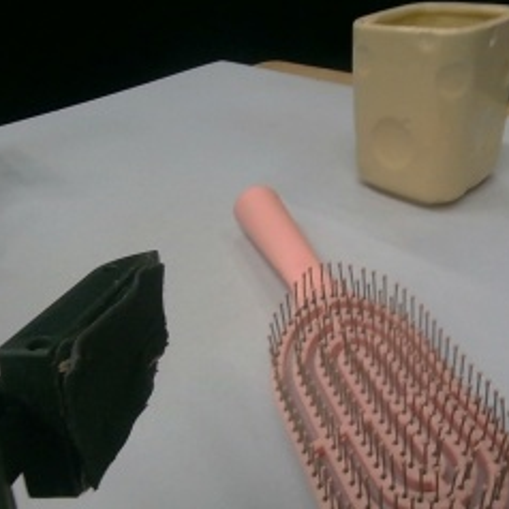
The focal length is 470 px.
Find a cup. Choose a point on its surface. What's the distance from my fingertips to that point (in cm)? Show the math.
Where the fingertips would meet: pixel (344, 279), depth ~ 11.2 cm
Cup: pixel (435, 97), depth ~ 25.9 cm
Forward = object depth - fingertip depth = 25.9 - 11.2 = 14.7 cm
Right of the fingertips ~ 6.3 cm
Down from the fingertips ~ -9.3 cm
Straight-line distance = sqrt(forward**2 + right**2 + down**2) = sqrt(14.7**2 + 6.3**2 + (-9.3)**2) = 18.5 cm
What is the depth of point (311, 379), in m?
0.185
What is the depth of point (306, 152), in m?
0.393
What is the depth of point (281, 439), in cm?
17.8
